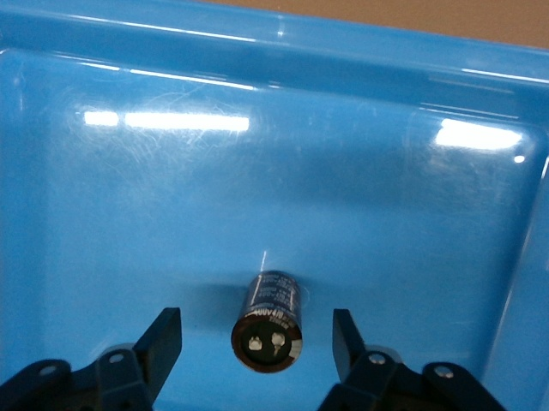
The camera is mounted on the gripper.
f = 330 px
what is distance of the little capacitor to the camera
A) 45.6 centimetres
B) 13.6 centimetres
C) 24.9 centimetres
B)

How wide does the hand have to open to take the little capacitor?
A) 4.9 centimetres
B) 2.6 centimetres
B)

